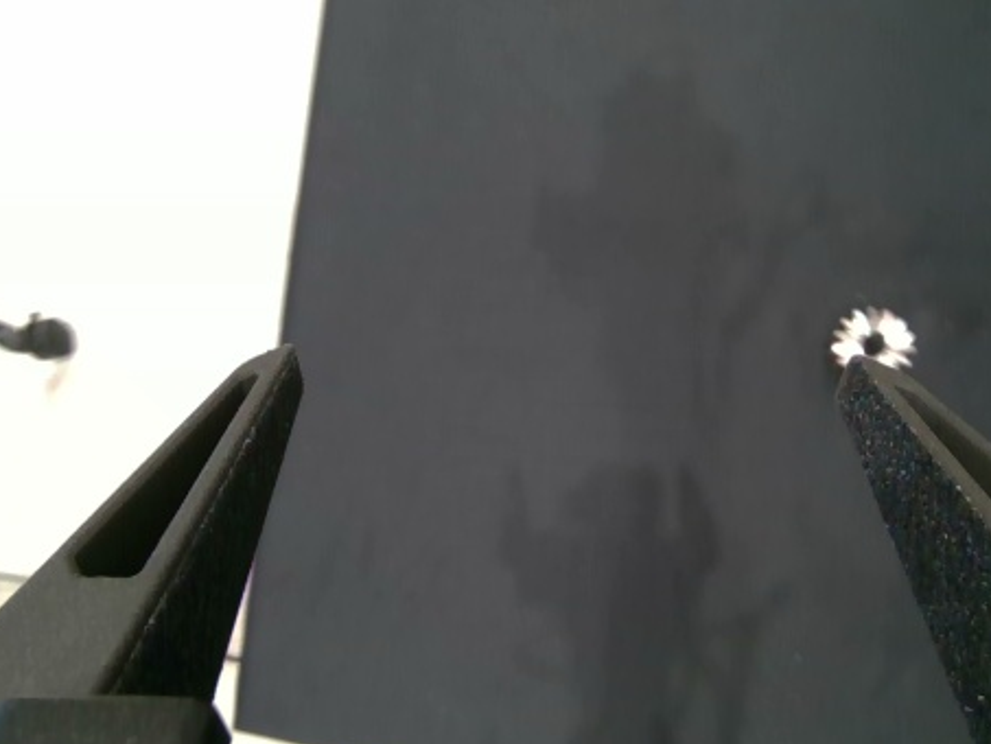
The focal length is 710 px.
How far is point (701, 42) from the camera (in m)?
0.460
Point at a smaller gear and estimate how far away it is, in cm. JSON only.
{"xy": [873, 335], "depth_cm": 41.2}
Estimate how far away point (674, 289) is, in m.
0.452
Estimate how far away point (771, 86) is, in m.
0.451
